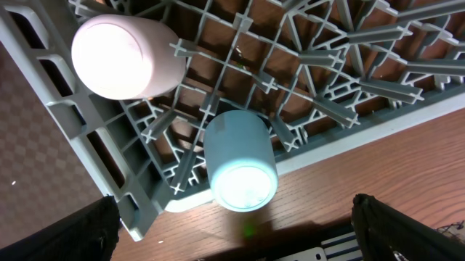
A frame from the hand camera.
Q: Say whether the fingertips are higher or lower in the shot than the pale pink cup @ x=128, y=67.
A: Lower.
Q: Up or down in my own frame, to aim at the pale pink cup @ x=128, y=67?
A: Up.
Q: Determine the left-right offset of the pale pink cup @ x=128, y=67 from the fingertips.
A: Left: 0.070 m.
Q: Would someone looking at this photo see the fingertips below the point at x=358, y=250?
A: No.
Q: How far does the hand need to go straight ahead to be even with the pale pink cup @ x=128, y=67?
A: 0.091 m.
